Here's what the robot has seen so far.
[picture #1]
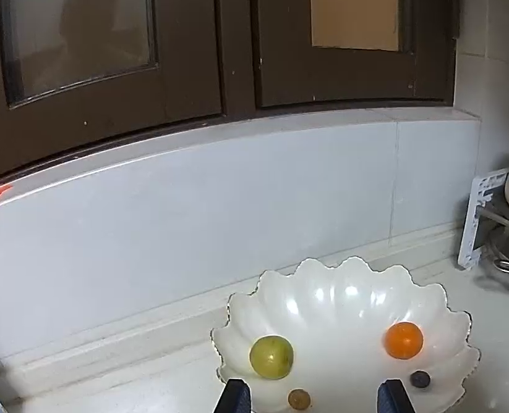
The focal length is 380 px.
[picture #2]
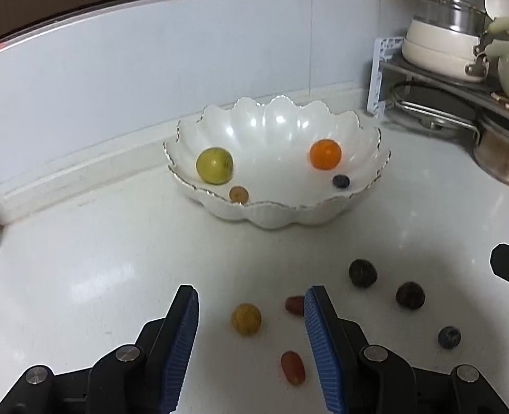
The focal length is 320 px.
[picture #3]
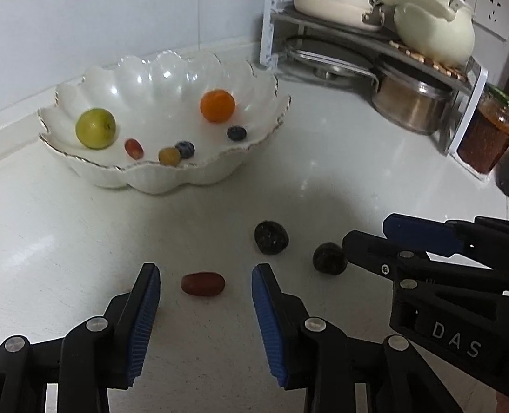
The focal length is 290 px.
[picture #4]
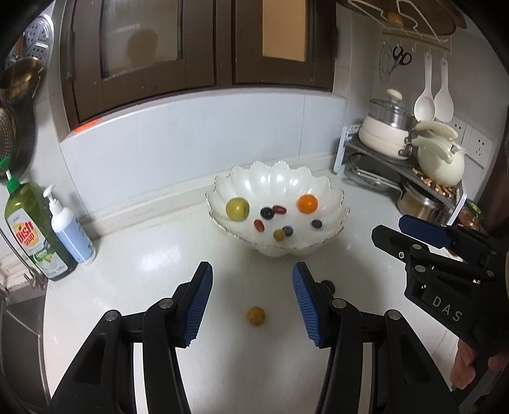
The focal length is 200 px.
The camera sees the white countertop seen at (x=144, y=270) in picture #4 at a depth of 13 inches.
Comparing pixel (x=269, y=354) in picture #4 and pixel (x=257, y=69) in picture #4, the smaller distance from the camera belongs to pixel (x=269, y=354) in picture #4.
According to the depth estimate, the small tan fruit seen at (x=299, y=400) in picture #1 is 13 inches from the camera.
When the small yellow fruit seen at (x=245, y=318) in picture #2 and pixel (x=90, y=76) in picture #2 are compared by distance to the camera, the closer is the small yellow fruit seen at (x=245, y=318) in picture #2.
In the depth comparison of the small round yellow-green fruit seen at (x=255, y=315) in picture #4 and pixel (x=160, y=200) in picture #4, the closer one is the small round yellow-green fruit seen at (x=255, y=315) in picture #4.
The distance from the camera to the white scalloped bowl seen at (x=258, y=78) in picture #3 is 14 inches.
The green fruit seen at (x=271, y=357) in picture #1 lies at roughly 15 inches from the camera.
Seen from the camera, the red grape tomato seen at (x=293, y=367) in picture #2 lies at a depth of 9 inches.
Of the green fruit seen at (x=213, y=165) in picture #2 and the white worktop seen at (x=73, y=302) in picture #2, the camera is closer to the white worktop.
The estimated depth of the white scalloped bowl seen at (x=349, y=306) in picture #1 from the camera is 19 inches.
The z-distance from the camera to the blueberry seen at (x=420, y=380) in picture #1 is 13 inches.
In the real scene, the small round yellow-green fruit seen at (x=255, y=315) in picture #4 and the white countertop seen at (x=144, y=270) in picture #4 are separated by 9 inches, point to point.
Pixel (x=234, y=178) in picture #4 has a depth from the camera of 18 inches.
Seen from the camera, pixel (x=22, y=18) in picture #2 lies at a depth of 12 inches.
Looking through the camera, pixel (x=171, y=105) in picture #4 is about 12 inches away.
